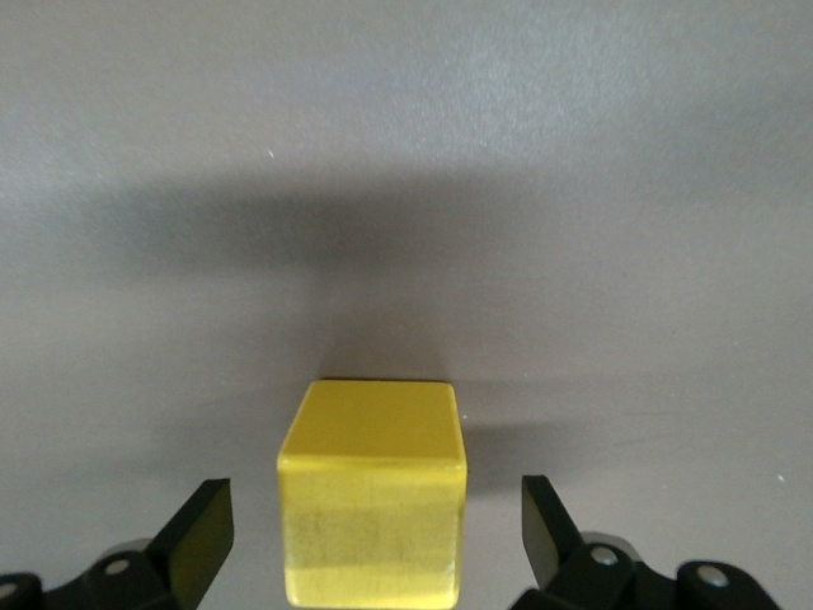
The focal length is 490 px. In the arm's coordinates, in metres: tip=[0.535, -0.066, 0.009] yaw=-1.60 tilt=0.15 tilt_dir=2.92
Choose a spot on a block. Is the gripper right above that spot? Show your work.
Block: pixel (371, 507)
Where the gripper would land: (377, 486)
Offset right in the picture: about 0.001 m
Offset up in the picture: about 0.019 m (as if seen from straight overhead; perspective puts the point's pixel below the landing spot)
Picture right, in the arm's axes = (cos(yaw), sin(yaw)) = (cos(-1.60), sin(-1.60)) = (-0.029, -1.000)
Picture up, in the arm's axes = (-sin(yaw), cos(yaw)) = (1.000, -0.029)
Move = offset right * picture right + offset up * picture up = 0.001 * (-0.029, -1.000) + 0.019 * (1.000, -0.029) = (0.019, -0.002) m
New position = tip + move = (0.535, -0.066) + (0.019, -0.002) = (0.554, -0.068) m
Distance to move = sqrt(0.019^2 + (-0.002)^2) = 0.019 m
Lined up (within 0.02 m)? 0.019 < 0.02, so yes
